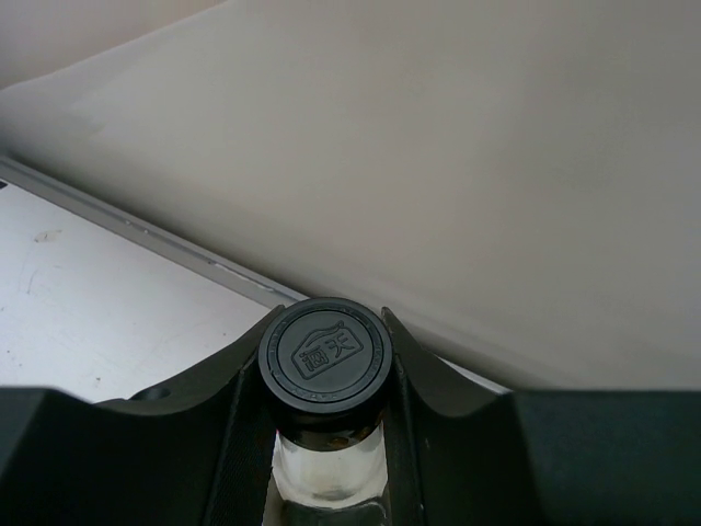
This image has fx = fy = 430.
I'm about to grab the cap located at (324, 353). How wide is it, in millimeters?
27 mm

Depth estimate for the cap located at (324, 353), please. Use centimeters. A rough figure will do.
10 cm

